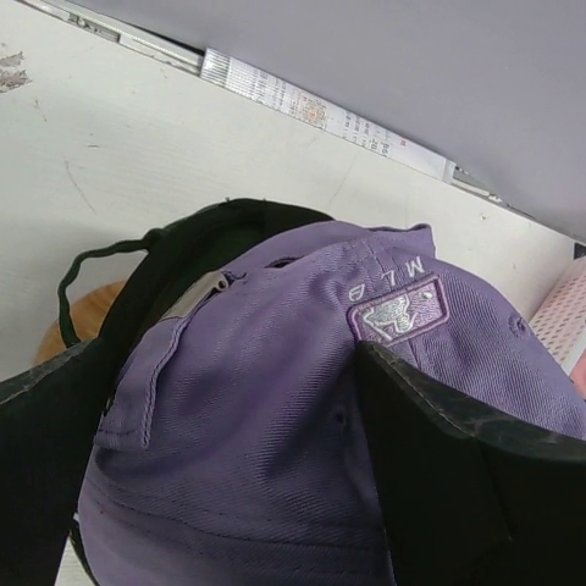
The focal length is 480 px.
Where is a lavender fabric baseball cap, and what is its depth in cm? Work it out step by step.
Pixel: (230, 476)
Opposite edges: (209, 298), (388, 560)
Apparent size = √((388 - 209)² + (560 - 298)²) = 317 px
Actual size ≈ 8.4 cm
Depth = focal length · actual size / apparent size = 480 · 8.4 / 317 = 12.7 cm
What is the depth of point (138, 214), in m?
0.360
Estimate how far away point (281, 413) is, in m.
0.127
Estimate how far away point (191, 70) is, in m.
0.401
